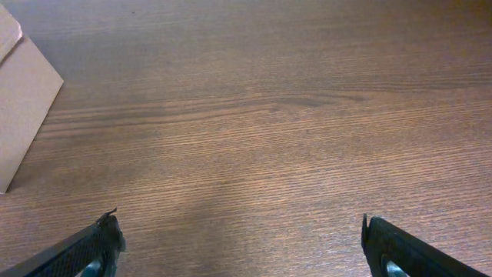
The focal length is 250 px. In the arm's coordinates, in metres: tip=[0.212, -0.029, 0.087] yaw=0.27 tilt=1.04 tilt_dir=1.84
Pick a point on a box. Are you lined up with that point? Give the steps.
Box: at (31, 81)
Where the gripper would land if lowered vertically: (242, 266)
Offset right in the picture ≈ -0.202 m
Offset up in the picture ≈ 0.149 m
Picture right, in the arm's axes = (cos(yaw), sin(yaw)) = (cos(0.27), sin(0.27)) = (0.964, 0.267)
Picture up, in the arm's axes = (-sin(yaw), cos(yaw)) = (-0.267, 0.964)
Move = offset right × picture right + offset up × picture up = -0.202 × (0.964, 0.267) + 0.149 × (-0.267, 0.964) = (-0.235, 0.090) m
New position = tip + move = (0.212, -0.029) + (-0.235, 0.090) = (-0.023, 0.061) m
Distance to move = √((-0.235)² + 0.090²) = 0.252 m
Lined up (within 0.02 m)? 0.252 ≥ 0.02, so no
